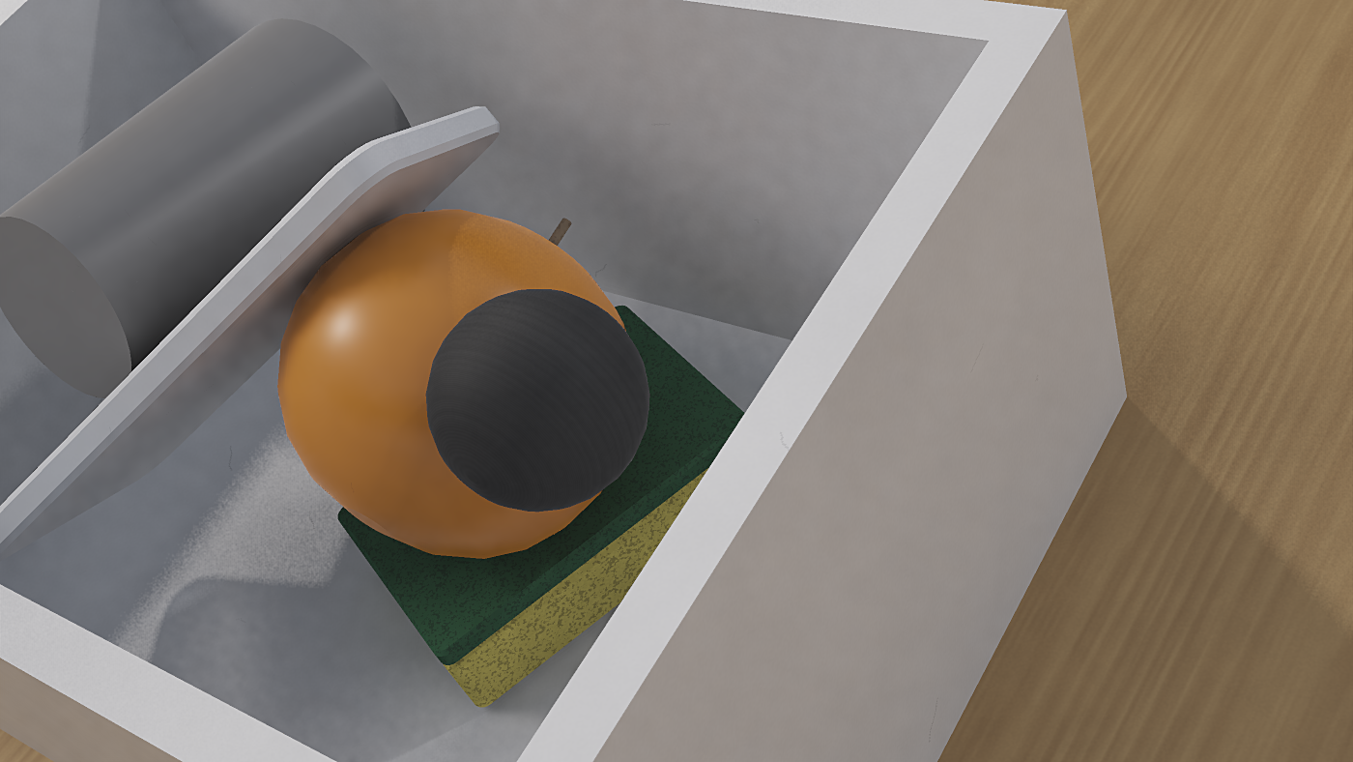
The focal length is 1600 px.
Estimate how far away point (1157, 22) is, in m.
0.479
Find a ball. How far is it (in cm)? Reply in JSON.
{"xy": [537, 399], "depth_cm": 28.7}
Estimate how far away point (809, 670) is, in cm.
28.6
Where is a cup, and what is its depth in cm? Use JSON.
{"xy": [181, 197], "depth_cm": 36.4}
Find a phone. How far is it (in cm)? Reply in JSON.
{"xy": [238, 323], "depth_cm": 34.9}
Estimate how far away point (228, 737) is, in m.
0.258
